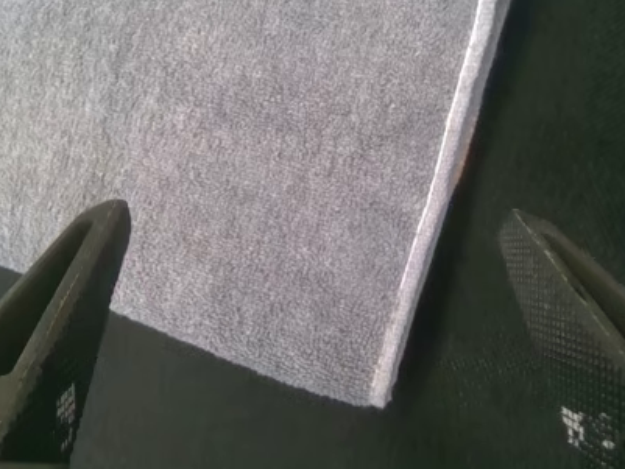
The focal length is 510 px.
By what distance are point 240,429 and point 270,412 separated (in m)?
0.016

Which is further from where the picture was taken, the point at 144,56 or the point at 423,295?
the point at 144,56

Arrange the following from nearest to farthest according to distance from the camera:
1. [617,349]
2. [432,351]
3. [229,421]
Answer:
1. [617,349]
2. [432,351]
3. [229,421]

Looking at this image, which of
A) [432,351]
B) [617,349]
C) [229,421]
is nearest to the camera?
[617,349]

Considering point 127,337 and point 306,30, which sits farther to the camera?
point 127,337

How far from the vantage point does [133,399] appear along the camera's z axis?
0.751ft

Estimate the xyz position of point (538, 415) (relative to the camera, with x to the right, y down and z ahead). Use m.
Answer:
(0.079, 0.063, 0.180)

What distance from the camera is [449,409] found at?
0.189m

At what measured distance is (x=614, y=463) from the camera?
0.274ft

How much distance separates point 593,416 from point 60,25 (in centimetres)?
26.4

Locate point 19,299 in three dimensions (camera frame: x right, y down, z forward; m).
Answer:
(-0.052, 0.012, 0.086)

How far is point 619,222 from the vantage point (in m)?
0.176

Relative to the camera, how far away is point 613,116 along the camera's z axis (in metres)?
0.178

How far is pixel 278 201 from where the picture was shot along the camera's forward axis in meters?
0.207

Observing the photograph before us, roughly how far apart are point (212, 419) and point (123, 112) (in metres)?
0.144

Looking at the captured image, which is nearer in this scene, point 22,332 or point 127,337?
point 22,332

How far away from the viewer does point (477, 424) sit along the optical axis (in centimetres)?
18.6

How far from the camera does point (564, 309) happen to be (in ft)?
0.318

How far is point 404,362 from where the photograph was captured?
0.194 meters

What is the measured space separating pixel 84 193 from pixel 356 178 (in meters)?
0.128

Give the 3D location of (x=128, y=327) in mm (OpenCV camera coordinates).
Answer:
(-86, 44, 231)

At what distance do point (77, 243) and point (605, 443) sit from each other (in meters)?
0.104

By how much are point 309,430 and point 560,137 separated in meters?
0.145
